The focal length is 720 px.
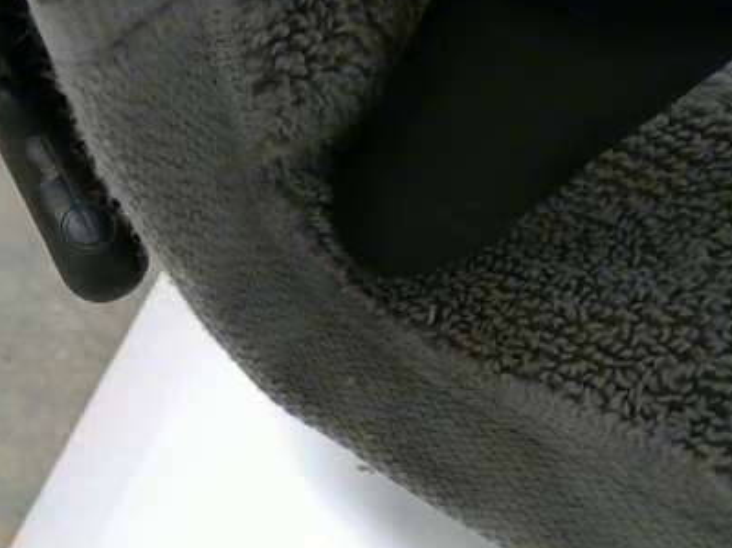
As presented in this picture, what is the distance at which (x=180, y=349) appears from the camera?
1.478 ft

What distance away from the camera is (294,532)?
0.945ft

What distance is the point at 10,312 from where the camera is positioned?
48.1 cm

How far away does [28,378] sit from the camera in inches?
19.34

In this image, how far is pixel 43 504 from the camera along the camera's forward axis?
48.0cm

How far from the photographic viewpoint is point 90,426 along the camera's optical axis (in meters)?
0.485

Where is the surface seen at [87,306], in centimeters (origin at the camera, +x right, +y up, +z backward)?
(-20.2, -2.4, -50.8)

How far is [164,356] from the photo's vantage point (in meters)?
0.458

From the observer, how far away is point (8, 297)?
480 mm

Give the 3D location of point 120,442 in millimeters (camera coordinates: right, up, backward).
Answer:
(-154, -106, -438)

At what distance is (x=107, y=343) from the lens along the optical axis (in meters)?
0.516
